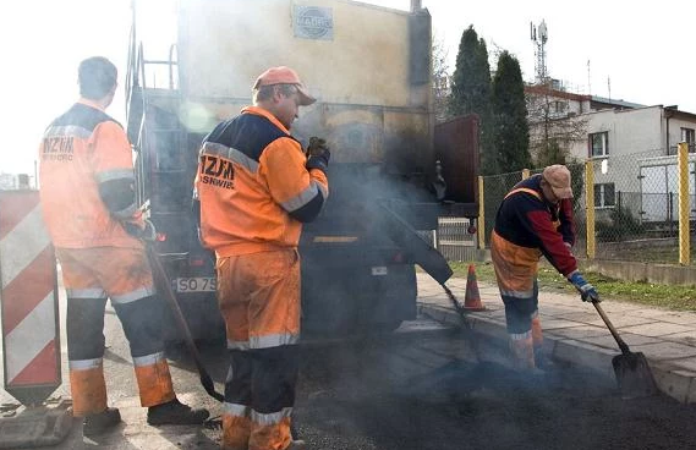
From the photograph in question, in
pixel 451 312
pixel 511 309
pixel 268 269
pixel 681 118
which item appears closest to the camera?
pixel 268 269

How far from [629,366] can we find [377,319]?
236cm

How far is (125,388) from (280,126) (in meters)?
2.63

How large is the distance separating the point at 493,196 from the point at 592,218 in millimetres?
3231

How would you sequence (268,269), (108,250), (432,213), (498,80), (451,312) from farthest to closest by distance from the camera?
(498,80) > (451,312) > (432,213) > (108,250) > (268,269)

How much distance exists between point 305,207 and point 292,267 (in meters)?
0.29

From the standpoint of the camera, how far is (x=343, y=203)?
17.9 feet

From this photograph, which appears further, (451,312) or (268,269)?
(451,312)

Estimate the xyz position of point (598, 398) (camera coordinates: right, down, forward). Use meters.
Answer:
(1.58, 1.09, 4.04)

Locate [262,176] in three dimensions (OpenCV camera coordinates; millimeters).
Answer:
(-392, -221, 2972)

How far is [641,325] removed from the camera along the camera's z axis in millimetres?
5665

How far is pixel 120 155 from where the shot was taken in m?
3.52

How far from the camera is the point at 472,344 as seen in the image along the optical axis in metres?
5.46

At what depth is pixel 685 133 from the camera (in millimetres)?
29763

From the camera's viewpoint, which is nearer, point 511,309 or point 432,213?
point 511,309

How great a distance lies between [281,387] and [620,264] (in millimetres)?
7173

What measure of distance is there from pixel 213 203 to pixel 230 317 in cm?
55

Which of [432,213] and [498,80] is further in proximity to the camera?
[498,80]

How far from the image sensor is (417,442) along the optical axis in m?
3.31

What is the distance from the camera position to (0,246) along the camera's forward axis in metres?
3.67

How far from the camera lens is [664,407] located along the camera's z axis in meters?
3.83

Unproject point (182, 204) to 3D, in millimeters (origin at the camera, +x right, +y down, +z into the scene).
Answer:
(-1367, -167, 5379)

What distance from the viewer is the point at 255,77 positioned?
595cm
